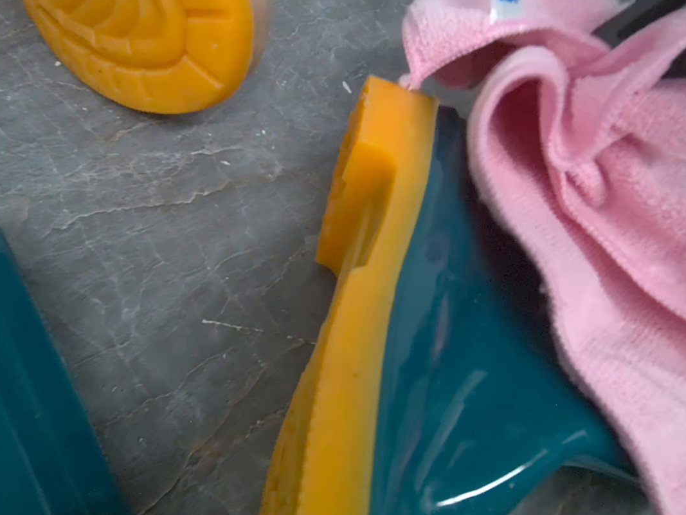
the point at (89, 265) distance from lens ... 163 millimetres.
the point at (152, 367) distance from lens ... 152 millimetres.
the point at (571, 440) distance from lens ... 126 millimetres.
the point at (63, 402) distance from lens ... 122 millimetres.
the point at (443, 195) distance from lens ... 144 millimetres.
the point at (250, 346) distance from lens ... 166 millimetres.
